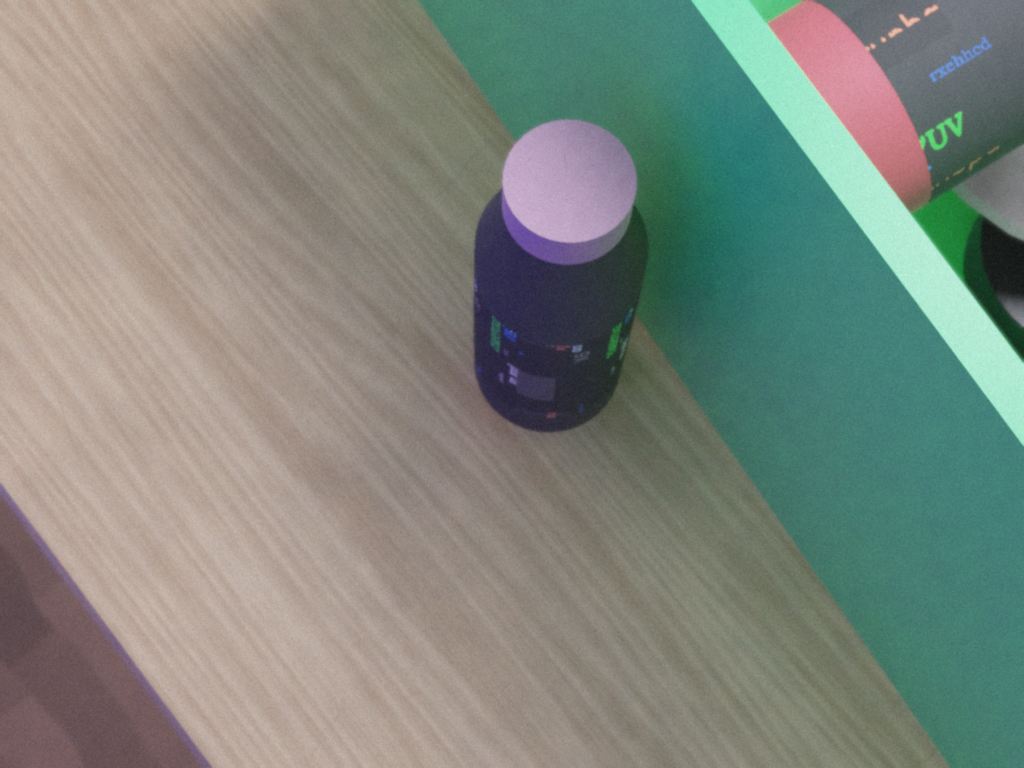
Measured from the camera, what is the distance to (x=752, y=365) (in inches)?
17.88

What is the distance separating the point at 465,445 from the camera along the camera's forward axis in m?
0.511

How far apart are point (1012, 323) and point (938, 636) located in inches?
4.37

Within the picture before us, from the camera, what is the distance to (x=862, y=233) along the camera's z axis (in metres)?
0.351

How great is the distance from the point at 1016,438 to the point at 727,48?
0.316ft

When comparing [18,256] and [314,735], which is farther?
[18,256]

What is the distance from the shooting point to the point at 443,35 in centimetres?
55.1

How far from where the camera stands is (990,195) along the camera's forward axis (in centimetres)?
48.6

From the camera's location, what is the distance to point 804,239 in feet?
1.243

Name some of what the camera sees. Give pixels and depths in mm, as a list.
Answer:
- bottle (558, 277): 415 mm

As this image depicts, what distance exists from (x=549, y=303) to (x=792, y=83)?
0.293ft

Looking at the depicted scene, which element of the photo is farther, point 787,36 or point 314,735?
point 314,735

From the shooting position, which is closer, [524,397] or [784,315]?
[784,315]

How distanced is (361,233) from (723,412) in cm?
12.0

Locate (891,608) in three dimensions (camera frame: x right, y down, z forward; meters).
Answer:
(0.097, 0.057, 0.458)

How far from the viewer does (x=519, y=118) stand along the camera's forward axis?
1.720 ft

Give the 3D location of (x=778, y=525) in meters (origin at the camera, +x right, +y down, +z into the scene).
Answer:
(0.075, 0.040, 0.506)

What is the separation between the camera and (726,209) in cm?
41.1
